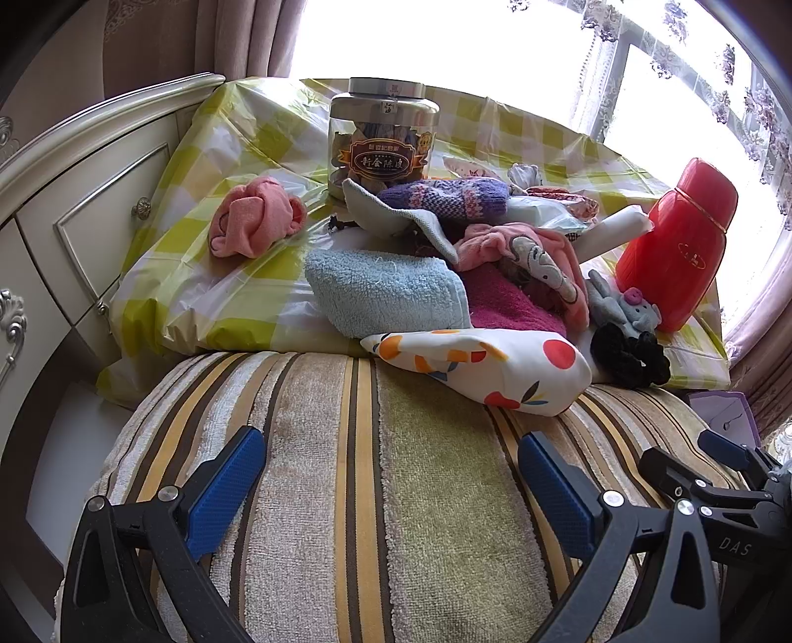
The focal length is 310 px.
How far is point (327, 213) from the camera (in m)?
0.337
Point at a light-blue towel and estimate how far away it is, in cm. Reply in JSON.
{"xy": [367, 293], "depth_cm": 18.8}
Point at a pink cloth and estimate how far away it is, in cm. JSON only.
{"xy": [257, 213], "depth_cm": 22.4}
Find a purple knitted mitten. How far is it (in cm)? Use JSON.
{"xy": [476, 199], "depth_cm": 24.2}
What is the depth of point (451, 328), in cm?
18.5
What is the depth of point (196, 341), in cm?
20.4
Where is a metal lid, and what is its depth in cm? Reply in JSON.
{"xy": [359, 85], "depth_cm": 25.8}
